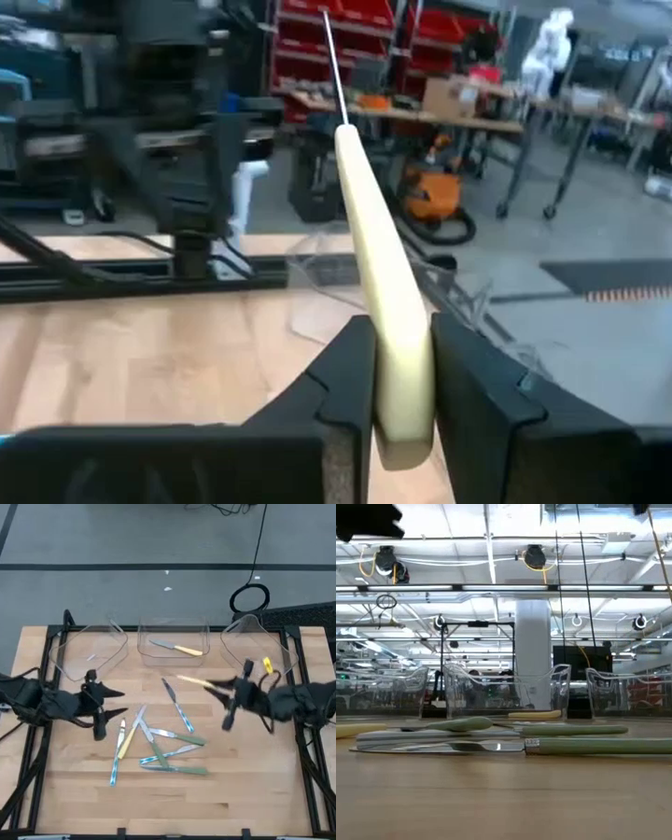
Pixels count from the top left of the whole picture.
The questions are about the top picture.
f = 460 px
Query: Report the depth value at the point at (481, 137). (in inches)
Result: 168.7 inches
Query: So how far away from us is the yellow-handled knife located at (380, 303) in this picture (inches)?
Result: 4.1 inches
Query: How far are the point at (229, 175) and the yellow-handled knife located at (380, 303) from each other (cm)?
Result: 25.0 centimeters
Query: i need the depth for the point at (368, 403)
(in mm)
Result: 70 millimeters
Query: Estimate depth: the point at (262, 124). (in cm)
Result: 36.8 centimeters
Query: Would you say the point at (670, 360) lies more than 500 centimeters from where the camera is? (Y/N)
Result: N
